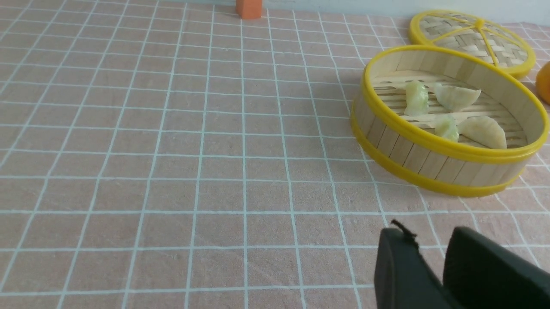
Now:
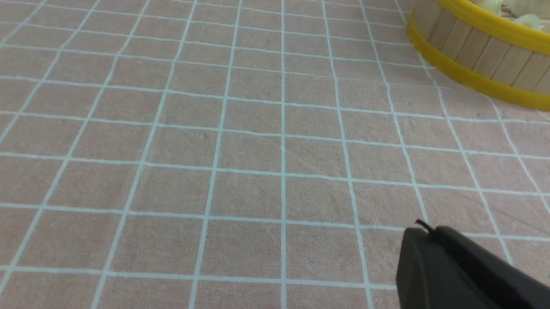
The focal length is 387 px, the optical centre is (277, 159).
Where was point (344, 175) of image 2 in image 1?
[297, 282]
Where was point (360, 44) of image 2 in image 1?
[310, 141]
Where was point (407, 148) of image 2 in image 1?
[349, 249]
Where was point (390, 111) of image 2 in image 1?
[335, 211]
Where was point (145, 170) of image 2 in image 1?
[130, 297]
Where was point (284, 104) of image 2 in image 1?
[246, 213]
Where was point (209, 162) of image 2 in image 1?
[183, 283]
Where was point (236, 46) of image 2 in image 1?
[203, 155]
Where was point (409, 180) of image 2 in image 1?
[350, 282]
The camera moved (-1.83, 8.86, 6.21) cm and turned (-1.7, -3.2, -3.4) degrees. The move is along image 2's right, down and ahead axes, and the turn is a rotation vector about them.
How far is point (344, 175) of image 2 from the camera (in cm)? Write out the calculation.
In image 1: (297, 282)
Lens distortion: small
Without the rotation = (297, 282) rotated by (1.7, 3.2, 3.4) degrees = (311, 272)
Shift in y = 272 - 175 = 97 px
Pixels from centre = 272 - 159 = 113 px
Depth = (focal length * move down - pixels from centre * move ahead) / shift = (387 * 8.86 - 113 * 6.21) / 97 = (3428.82 - 701.73) / 97 = 2727.09 / 97 = 28.1 cm
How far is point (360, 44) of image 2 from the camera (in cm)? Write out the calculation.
In image 1: (310, 141)
Lens distortion: small
Without the rotation = (310, 141) rotated by (1.7, 3.2, 3.4) degrees = (333, 132)
Shift in y = 132 - 44 = 88 px
Pixels from centre = 132 - 159 = -27 px
Depth = (focal length * move down - pixels from centre * move ahead) / shift = (387 * 8.86 - (-27) * 6.21) / 88 = (3428.82 - (-167.67)) / 88 = 3596.49 / 88 = 40.9 cm
